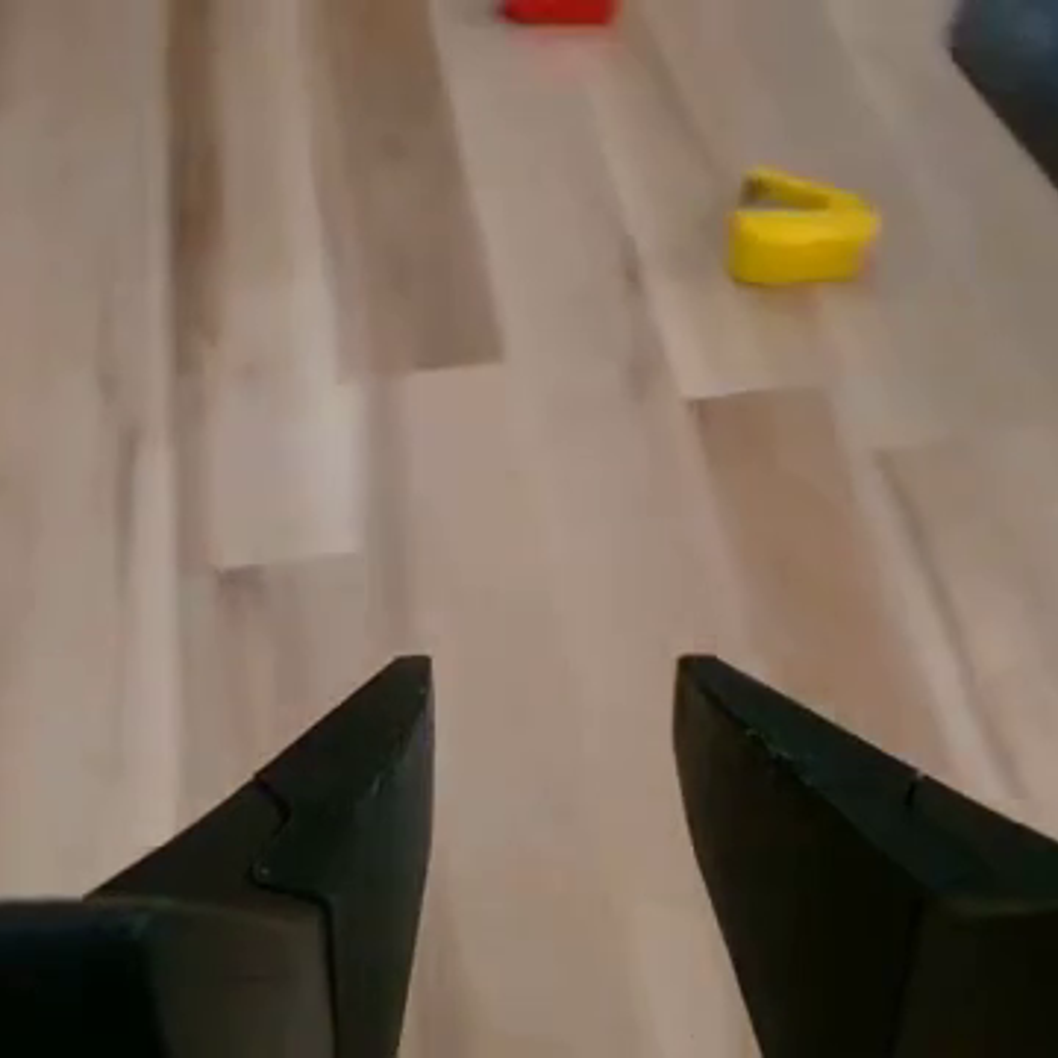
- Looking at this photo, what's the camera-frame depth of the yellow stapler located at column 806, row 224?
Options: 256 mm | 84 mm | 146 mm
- 256 mm
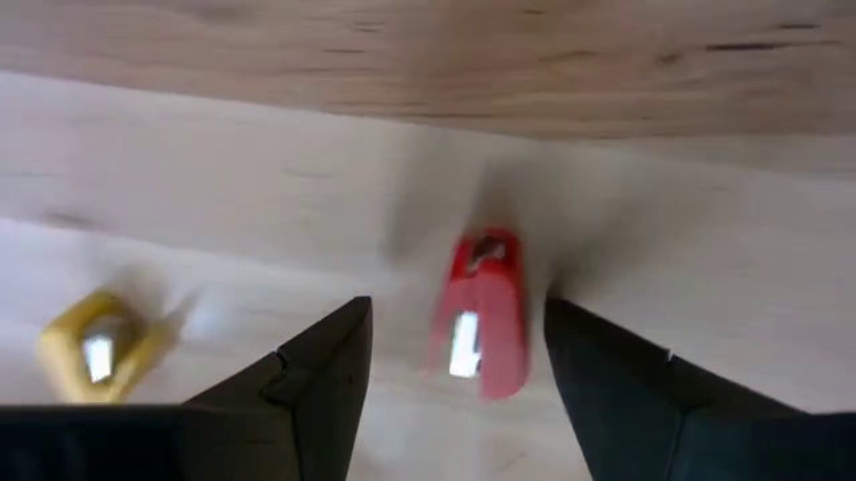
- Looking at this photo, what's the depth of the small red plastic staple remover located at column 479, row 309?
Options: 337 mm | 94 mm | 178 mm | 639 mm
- 94 mm
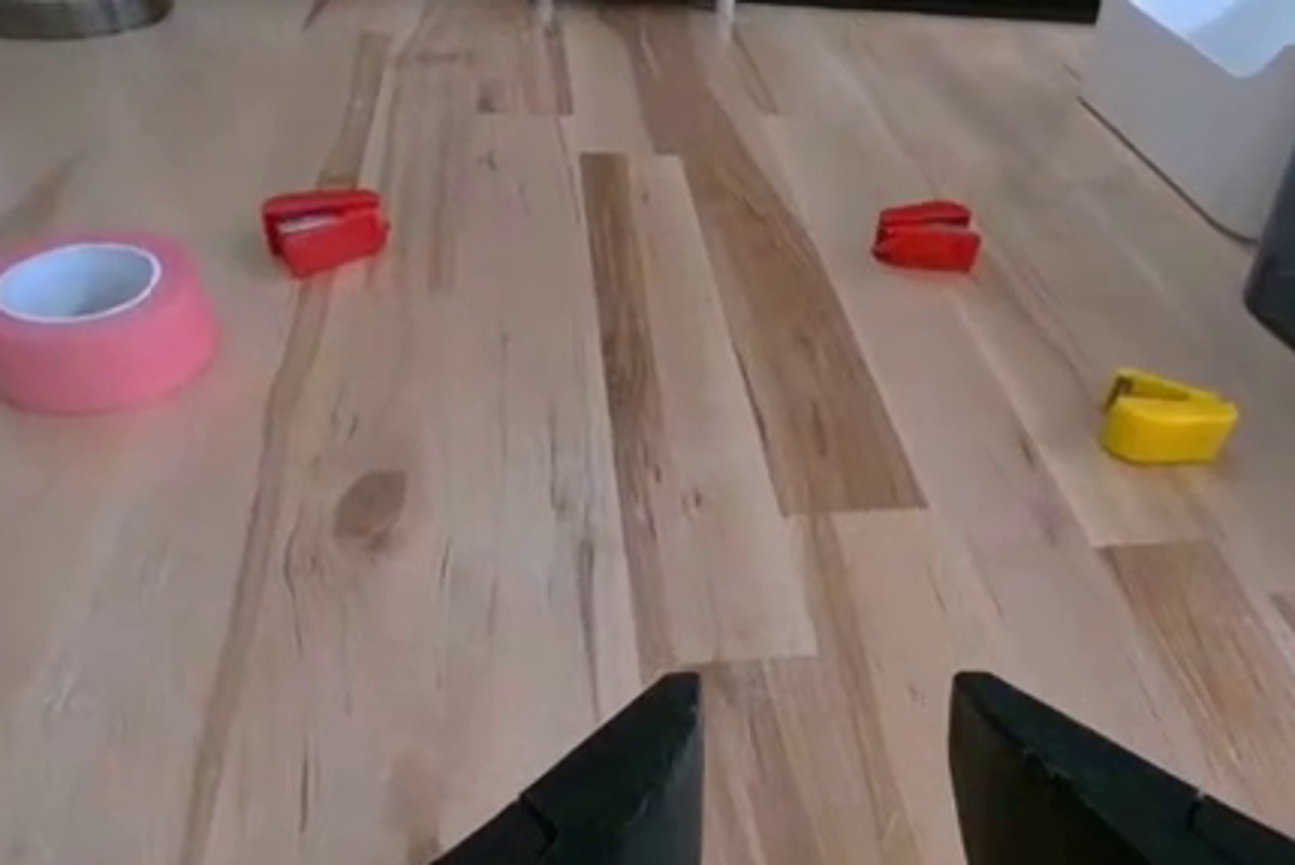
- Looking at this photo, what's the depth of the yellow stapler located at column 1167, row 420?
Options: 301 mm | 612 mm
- 301 mm
